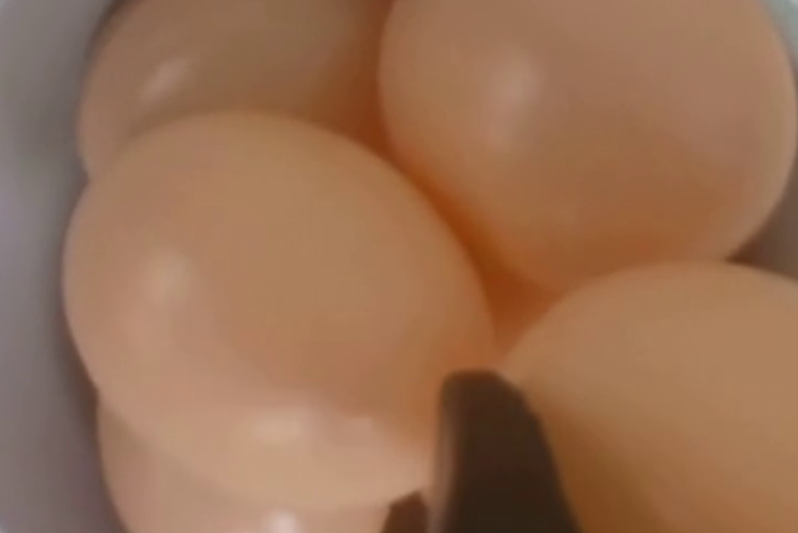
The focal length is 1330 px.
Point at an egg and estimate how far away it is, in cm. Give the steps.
Location: (586, 82)
Opposite edges: (388, 128), (784, 47)
Apparent size = √((784 − 388)² + (128 − 47)²) = 404 px
Actual size ≈ 4.5 cm
Depth = focal length × actual size ÷ apparent size = 1330 × 4.5 ÷ 404 = 14.8 cm
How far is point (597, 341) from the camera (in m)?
0.12
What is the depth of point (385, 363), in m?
0.14
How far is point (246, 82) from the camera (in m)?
0.17
